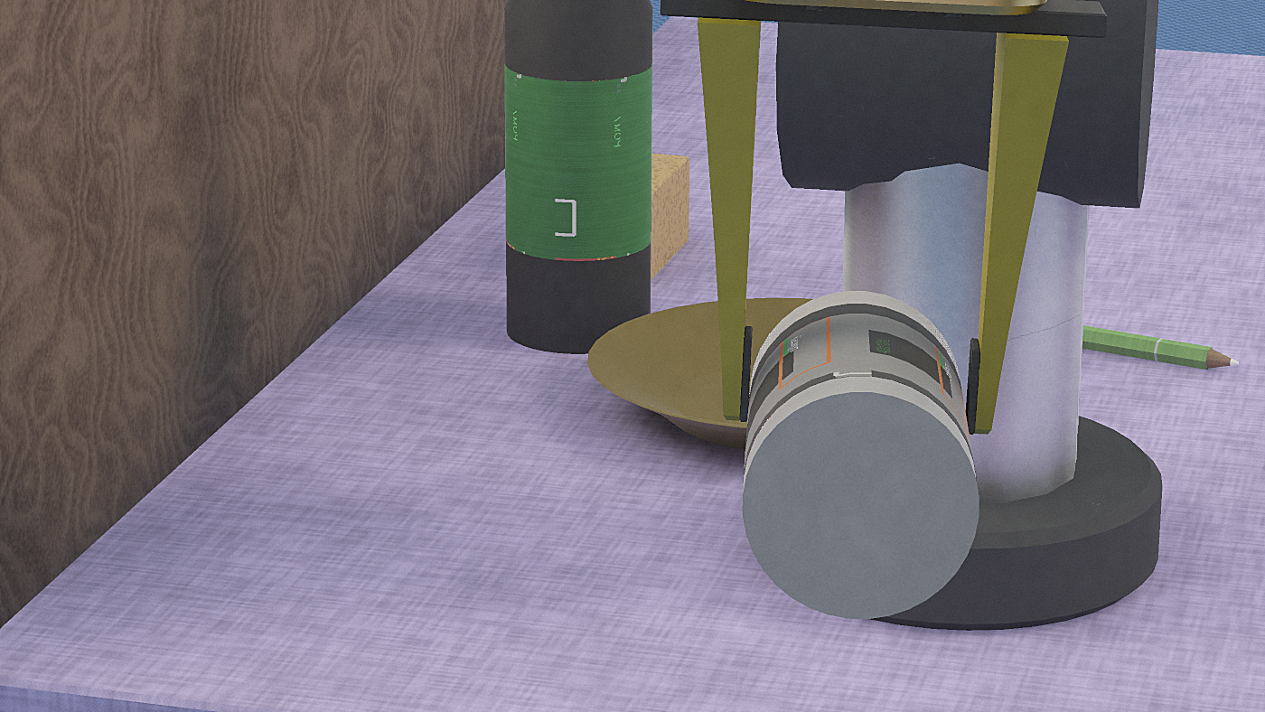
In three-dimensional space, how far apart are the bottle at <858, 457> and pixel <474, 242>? 0.76 m
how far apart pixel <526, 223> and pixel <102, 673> 0.35 m
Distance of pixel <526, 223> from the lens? 1.41 m
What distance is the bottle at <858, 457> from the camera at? 0.82 m
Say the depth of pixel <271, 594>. 1.18 m
